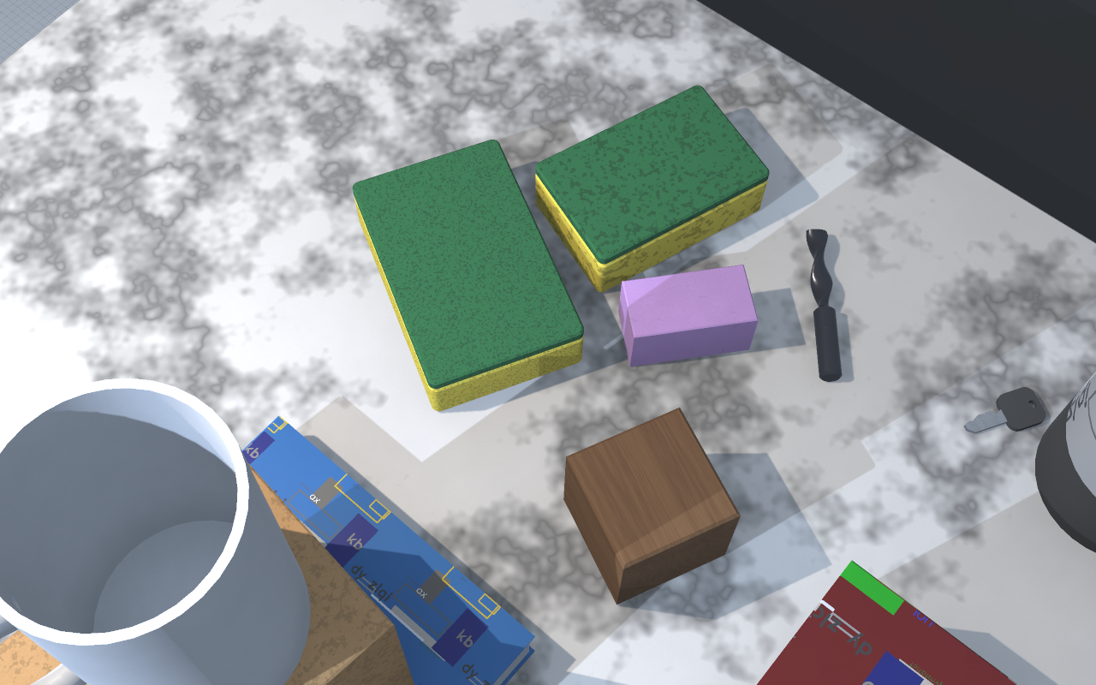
The direct distance between the block at (687, 315) and the sponge at (468, 274) works out to 10.0 cm.
Measured point to point, the spot at pixel (807, 57) and the spot at pixel (1092, 529) are 67.2 cm apart.
The spot at pixel (1092, 529) appears at a camera distance of 57.7 cm.
Along the camera's viewing axis, the sponge at (468, 274) is 61.4 cm out.
Between the spot at pixel (1038, 104) and the block at (687, 315), the greater distance from the camera belongs to the spot at pixel (1038, 104).
As the crow flies, the spot at pixel (305, 513) to the spot at pixel (1, 417) is 15.6 cm.
The distance from the camera to the spot at pixel (399, 350) comes out to 63.1 cm.
